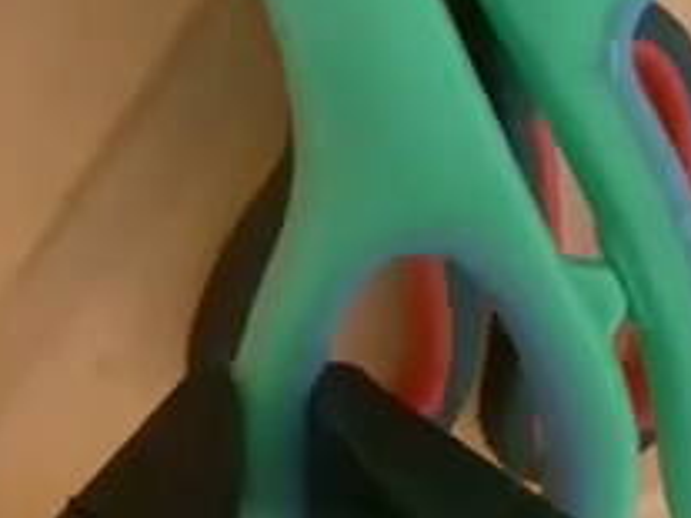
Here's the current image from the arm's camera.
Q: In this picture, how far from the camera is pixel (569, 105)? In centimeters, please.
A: roughly 9.7 centimeters
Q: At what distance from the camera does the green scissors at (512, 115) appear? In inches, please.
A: roughly 4.1 inches
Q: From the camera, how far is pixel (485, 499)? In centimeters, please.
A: roughly 7.8 centimeters
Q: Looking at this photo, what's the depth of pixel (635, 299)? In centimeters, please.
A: roughly 10.0 centimeters
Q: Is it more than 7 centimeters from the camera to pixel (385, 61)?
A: yes
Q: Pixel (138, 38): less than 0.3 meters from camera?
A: yes
